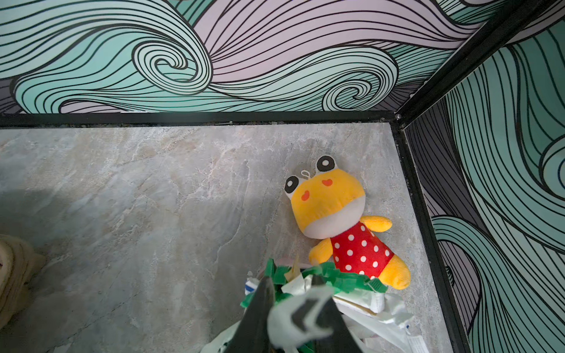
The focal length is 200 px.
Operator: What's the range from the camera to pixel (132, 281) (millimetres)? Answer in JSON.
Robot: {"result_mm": 287}
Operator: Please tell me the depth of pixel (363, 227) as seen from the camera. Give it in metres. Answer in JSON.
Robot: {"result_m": 0.295}
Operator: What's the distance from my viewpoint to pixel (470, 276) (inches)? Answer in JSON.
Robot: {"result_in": 14.3}
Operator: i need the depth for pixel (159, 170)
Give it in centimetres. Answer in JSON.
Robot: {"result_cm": 34.1}
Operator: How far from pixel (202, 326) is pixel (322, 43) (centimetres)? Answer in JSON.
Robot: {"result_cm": 43.0}
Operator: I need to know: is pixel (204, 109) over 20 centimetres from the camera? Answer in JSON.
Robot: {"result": true}
